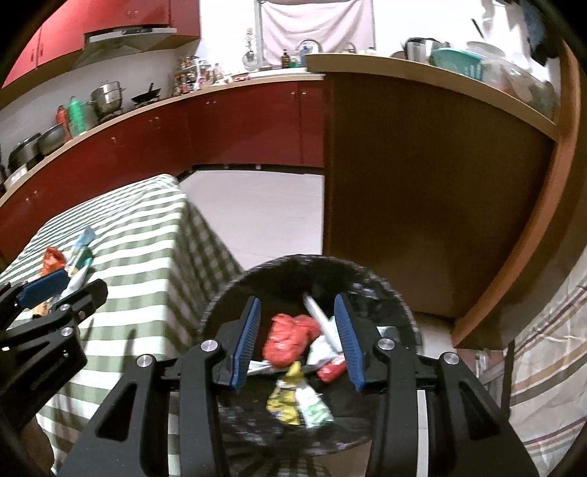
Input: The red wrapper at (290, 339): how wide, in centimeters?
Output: 5.2 cm
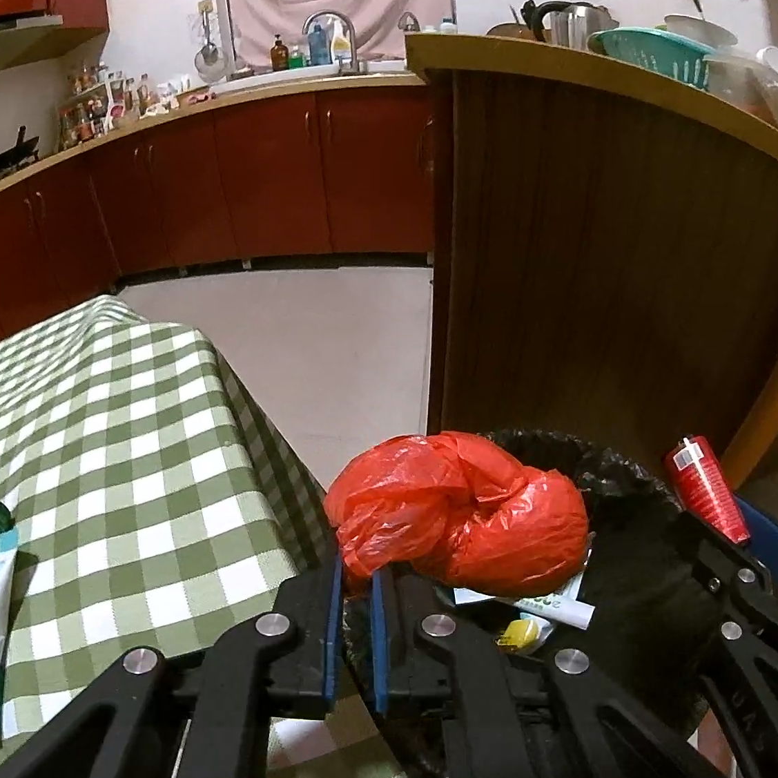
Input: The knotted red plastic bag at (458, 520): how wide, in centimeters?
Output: 4.5 cm
